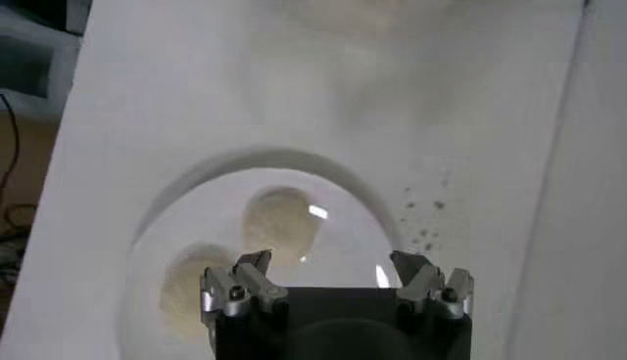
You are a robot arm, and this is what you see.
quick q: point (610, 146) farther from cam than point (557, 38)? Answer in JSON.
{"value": false}

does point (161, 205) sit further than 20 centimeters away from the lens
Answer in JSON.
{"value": true}

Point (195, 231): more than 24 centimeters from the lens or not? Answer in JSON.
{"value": true}

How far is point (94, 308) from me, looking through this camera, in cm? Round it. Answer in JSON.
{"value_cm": 34}

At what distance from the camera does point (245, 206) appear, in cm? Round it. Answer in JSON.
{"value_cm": 36}

